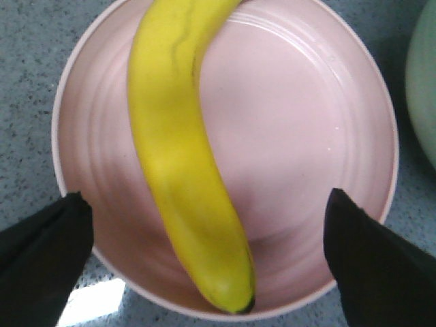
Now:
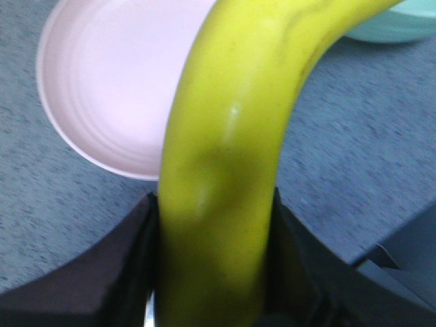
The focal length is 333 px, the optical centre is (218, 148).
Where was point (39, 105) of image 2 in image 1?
[40, 117]
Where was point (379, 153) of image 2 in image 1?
out of view
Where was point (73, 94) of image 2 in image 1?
[95, 127]
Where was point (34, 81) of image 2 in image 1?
[47, 81]
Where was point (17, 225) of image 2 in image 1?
out of view
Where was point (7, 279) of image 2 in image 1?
out of view
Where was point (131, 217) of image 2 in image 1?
on the gripper
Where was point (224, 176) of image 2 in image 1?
moved
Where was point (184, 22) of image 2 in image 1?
[272, 88]
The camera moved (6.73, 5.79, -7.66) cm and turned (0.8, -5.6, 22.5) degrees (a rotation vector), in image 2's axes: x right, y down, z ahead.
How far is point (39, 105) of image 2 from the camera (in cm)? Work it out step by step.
In image 1: (40, 117)
Lens distortion: small
Corrected for the turn = (40, 117) rotated by (-0.8, 5.6, -22.5) degrees = (82, 184)
Shift in y = 184 - 105 = 79 px
Pixels from centre = 184 - 148 = 36 px
Depth = (focal length * move down - pixels from centre * move ahead) / shift = (333 * 5.79 - 36 * (-7.66)) / 79 = (1928.07 - (-275.76)) / 79 = 2203.83 / 79 = 27.9 cm
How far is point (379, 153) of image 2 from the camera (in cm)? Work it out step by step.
In image 1: out of view, so can't triangulate
Depth ~ 26.9 cm
